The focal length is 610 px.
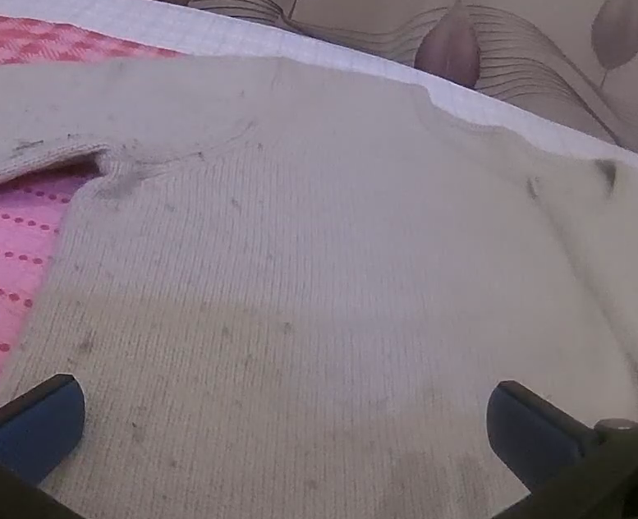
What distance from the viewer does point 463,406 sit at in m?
0.20

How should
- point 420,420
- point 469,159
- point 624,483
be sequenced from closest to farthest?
point 624,483
point 420,420
point 469,159

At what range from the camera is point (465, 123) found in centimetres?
40.4

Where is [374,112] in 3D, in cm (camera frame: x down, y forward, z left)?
(-8.9, 36.3, -3.4)

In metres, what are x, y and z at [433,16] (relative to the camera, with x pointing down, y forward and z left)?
(-0.197, 0.465, -0.095)

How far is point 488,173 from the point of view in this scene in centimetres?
34.2

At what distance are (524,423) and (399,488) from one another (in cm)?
6.0

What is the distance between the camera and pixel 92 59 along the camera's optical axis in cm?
34.4

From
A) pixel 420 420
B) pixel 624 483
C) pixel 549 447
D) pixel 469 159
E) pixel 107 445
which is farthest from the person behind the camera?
pixel 469 159

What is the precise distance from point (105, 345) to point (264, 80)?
0.22 metres

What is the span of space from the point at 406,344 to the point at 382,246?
0.05 meters

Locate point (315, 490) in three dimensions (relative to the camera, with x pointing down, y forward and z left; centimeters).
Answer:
(6.4, 16.0, 0.0)

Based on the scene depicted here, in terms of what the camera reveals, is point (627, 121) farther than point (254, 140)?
Yes

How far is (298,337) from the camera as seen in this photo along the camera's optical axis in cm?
20.2

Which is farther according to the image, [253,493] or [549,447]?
[253,493]

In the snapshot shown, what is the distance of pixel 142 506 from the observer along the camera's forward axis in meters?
0.14

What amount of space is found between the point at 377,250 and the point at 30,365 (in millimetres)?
141

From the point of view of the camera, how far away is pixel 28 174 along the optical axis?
240 mm

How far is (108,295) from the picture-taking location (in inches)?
7.62

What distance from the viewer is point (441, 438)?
0.19m

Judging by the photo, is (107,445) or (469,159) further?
(469,159)

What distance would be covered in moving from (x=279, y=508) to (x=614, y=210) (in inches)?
11.75

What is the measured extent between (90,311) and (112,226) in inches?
1.69
